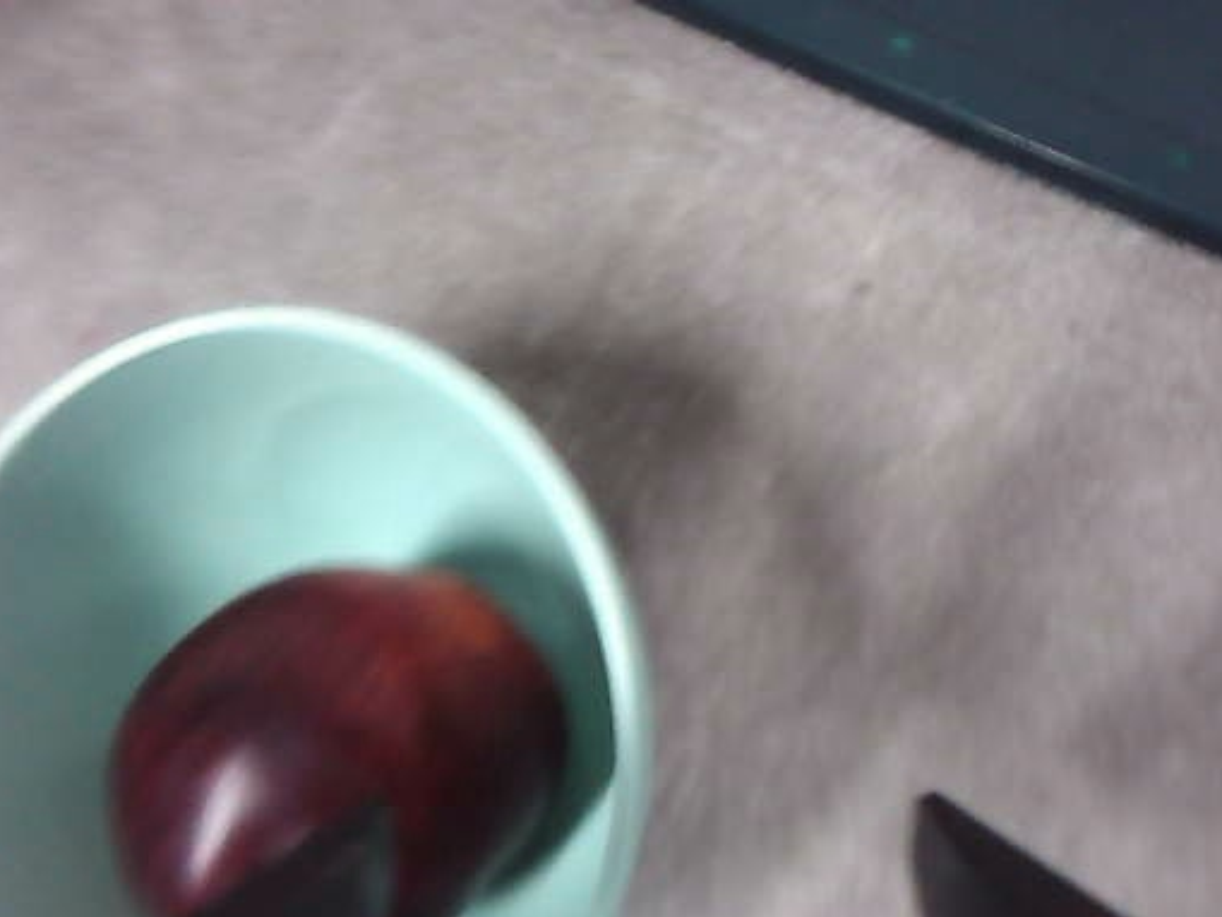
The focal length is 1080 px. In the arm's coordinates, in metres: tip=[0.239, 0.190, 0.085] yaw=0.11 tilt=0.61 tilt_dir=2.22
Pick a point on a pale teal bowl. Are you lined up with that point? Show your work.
Pale teal bowl: at (231, 450)
Spot straight below the gripper: (774, 801)
Gap right in the picture ≈ -0.089 m
Gap up in the picture ≈ 0.059 m
Picture right, in the arm's axes = (cos(yaw), sin(yaw)) = (cos(0.11), sin(0.11)) = (0.994, 0.110)
Picture up, in the arm's axes = (-sin(yaw), cos(yaw)) = (-0.110, 0.994)
Move = gap right × picture right + gap up × picture up = -0.089 × (0.994, 0.110) + 0.059 × (-0.110, 0.994) = (-0.095, 0.049) m
New position = tip + move = (0.239, 0.190) + (-0.095, 0.049) = (0.144, 0.239) m
Distance to move = √((-0.095)² + 0.049²) = 0.107 m
Lined up (within 0.02 m)? 0.107 ≥ 0.02, so no
